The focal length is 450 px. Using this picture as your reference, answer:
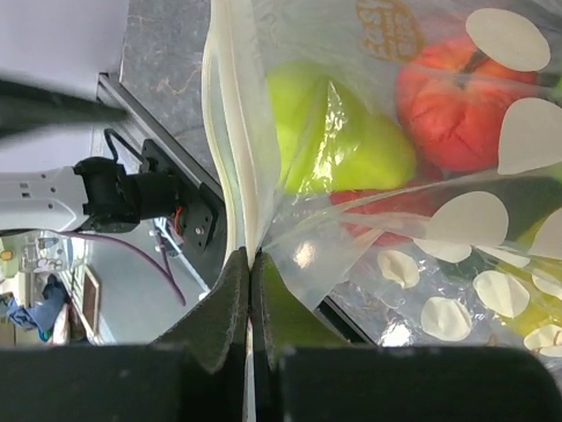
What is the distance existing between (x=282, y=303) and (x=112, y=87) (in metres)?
0.744

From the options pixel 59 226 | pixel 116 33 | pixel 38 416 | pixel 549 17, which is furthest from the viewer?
pixel 116 33

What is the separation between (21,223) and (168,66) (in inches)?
11.07

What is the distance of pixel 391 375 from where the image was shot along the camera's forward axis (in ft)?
0.110

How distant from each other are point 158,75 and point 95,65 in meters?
0.223

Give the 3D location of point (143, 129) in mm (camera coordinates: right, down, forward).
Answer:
(-208, -123, 669)

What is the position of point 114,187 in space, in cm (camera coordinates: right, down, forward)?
(-19.7, -2.8, 52.4)

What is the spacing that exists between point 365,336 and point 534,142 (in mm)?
252

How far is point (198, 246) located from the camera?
588 millimetres

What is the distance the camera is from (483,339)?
0.905ft

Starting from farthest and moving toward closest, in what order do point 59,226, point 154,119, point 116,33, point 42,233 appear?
point 42,233 → point 116,33 → point 154,119 → point 59,226

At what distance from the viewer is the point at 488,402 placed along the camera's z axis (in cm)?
3.3

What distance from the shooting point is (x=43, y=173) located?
468 mm

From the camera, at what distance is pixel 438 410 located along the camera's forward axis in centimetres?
3.2

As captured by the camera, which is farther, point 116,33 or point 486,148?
point 116,33

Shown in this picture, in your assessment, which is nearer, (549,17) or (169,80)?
(549,17)

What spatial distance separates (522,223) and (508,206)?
0.42 inches

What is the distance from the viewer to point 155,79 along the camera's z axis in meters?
0.632

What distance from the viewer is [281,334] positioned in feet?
0.269

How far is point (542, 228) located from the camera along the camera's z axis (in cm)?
22.1

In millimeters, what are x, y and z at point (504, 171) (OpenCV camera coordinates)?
(104, -19, 214)

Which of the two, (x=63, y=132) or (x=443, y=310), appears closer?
(x=443, y=310)

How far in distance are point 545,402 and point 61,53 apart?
836 mm
